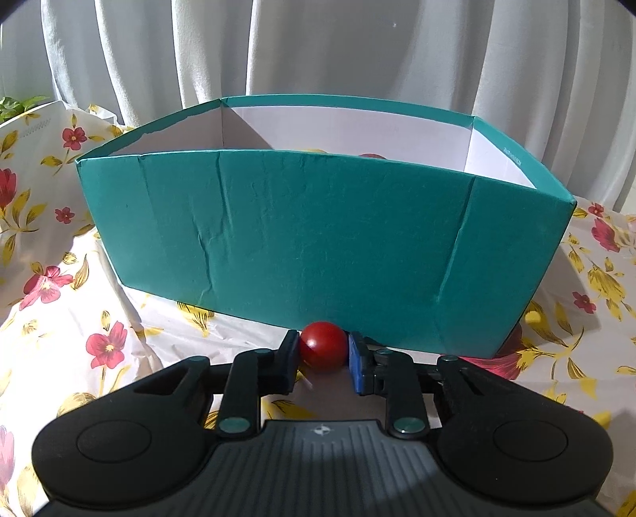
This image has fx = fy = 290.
Camera-to-spot at pixel (247,271) range? Tell me briefly.
Answer:
15.4 cm, roughly.
I want to know how far the spot at pixel (296,123) is from the camera. Answer in a sentence.
Answer:
I'd estimate 29.5 cm.
So which is further, the spot at pixel (407,261) or the spot at pixel (92,295)? Answer in a sentence.
Answer:
It would be the spot at pixel (92,295).
Let me know the depth of the spot at pixel (156,221). Answer in a sentence.
Answer:
Its depth is about 14.7 cm.
Say which is more distant from the camera: the spot at pixel (350,94) or the spot at pixel (514,244). Answer in a sentence.
Answer:
The spot at pixel (350,94) is more distant.
